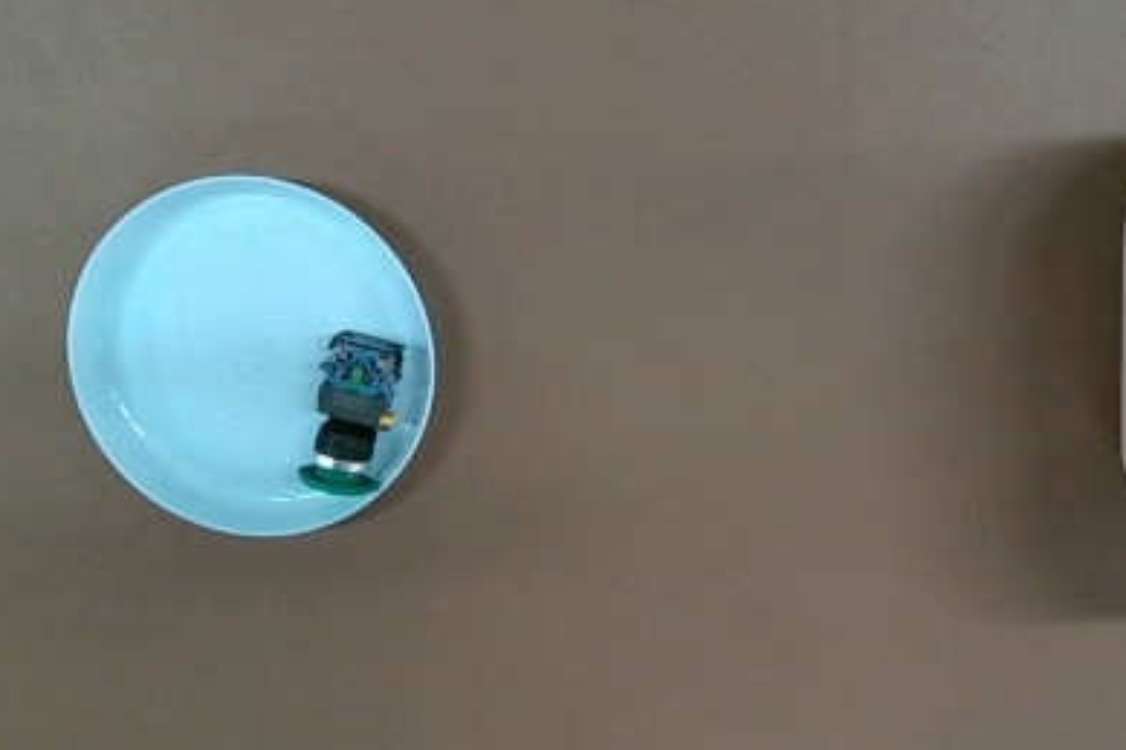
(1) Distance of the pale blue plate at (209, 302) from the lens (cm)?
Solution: Approximately 57 centimetres.
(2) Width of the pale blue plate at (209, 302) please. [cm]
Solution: Approximately 18 centimetres.
